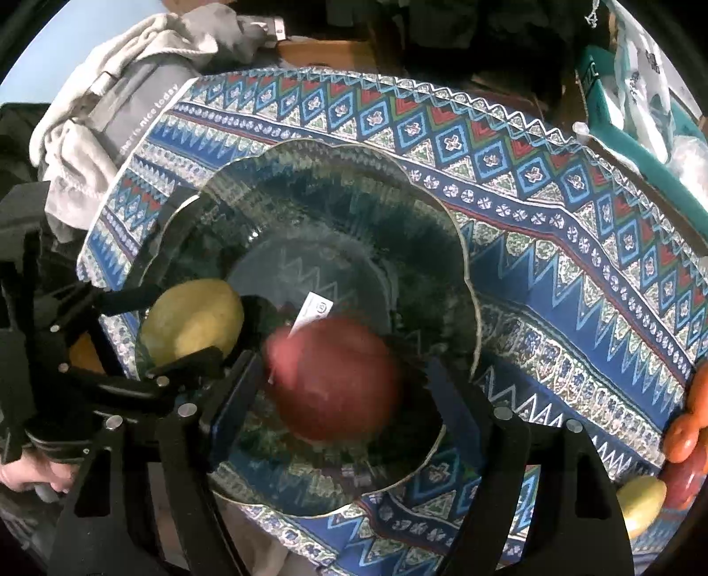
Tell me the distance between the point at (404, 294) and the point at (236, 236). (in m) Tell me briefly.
A string stretched from the point at (404, 294) to the point at (236, 236) would measure 0.16 m.
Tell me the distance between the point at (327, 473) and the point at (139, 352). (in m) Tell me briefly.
A string stretched from the point at (327, 473) to the point at (139, 352) would measure 0.16 m.
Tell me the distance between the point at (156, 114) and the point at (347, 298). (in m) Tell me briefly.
A string stretched from the point at (156, 114) to the point at (347, 298) would measure 0.49 m.
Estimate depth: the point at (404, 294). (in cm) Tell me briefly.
In this image, the depth of the point at (404, 294) is roughly 17 cm.
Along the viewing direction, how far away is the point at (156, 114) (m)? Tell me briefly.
The point at (156, 114) lies at roughly 0.33 m from the camera.
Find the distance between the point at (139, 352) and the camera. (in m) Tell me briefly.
The camera is separated from the point at (139, 352) by 0.16 m.
